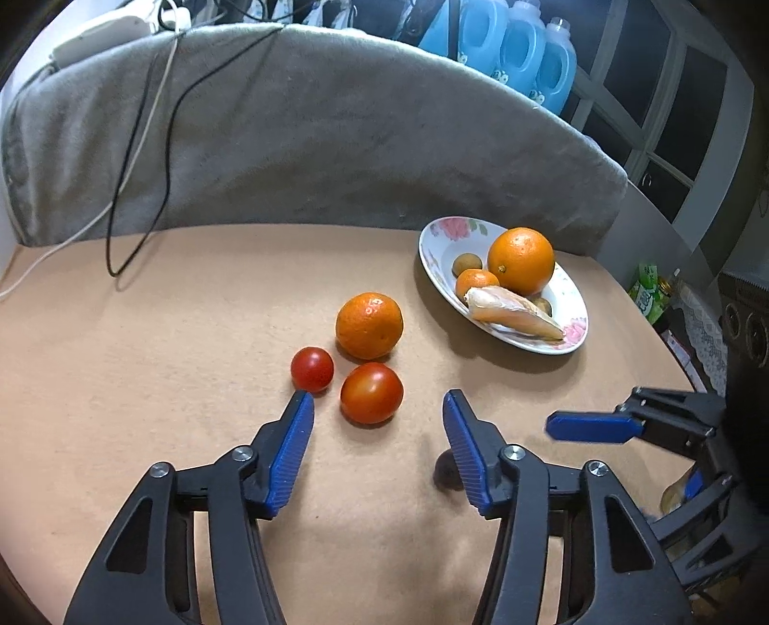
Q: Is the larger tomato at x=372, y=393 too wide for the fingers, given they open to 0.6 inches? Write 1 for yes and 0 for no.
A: 1
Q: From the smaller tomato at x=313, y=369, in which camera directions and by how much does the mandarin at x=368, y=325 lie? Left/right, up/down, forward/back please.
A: right: 1.1 inches, then up: 0.9 inches, then forward: 0.6 inches
